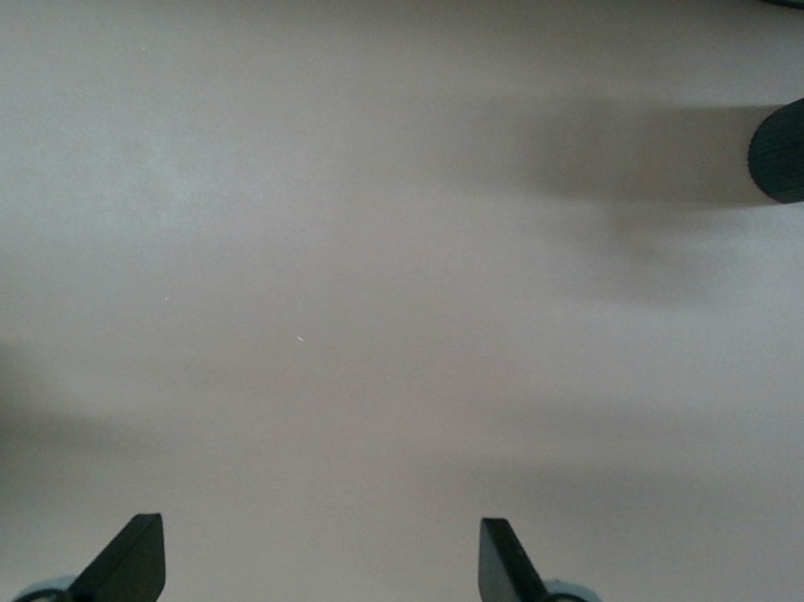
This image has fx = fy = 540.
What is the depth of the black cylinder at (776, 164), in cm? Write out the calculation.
Real size ~ 8.3 cm
Edges: (776, 111), (776, 200)
Apparent size = 200 - 111 = 89 px
Depth = focal length * real size / apparent size = 540 * 8.3 / 89 = 50.4 cm
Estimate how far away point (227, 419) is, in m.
0.592
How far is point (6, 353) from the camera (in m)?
0.595
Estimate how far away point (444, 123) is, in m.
0.544
